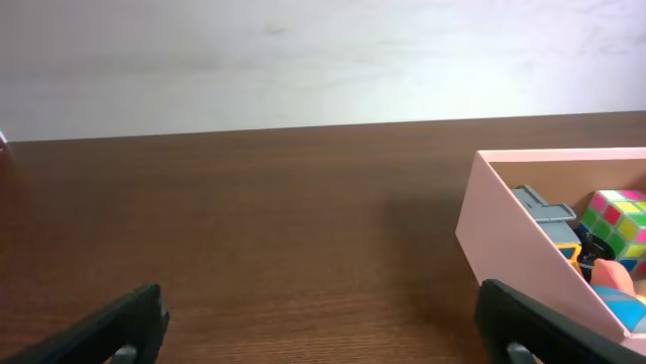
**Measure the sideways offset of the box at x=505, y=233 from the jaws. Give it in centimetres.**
Right 14.2 cm

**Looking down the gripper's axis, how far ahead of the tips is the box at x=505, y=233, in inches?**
About 5.6 in

